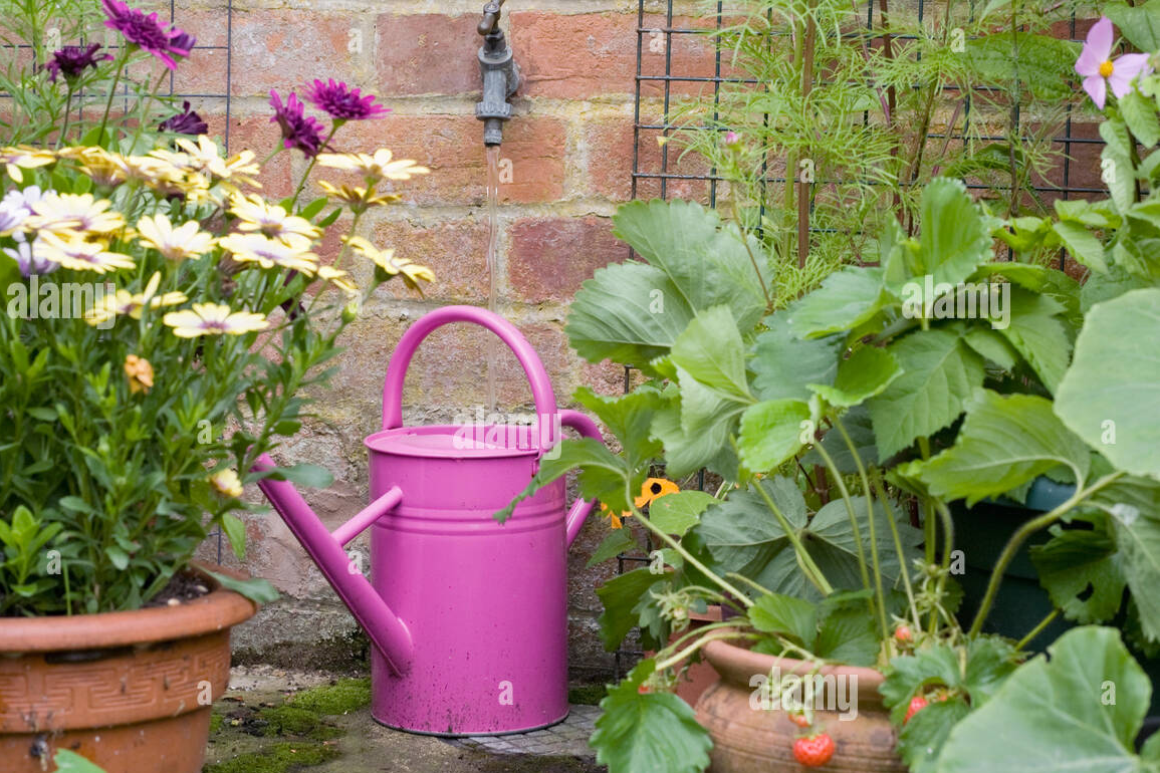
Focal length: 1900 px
larger of pair the watering can spout at <342, 563> and the pink watering can at <455, 558> - the pink watering can
foreground pick, the red brick at <464, 156> vs the watering can spout at <342, 563> - the watering can spout
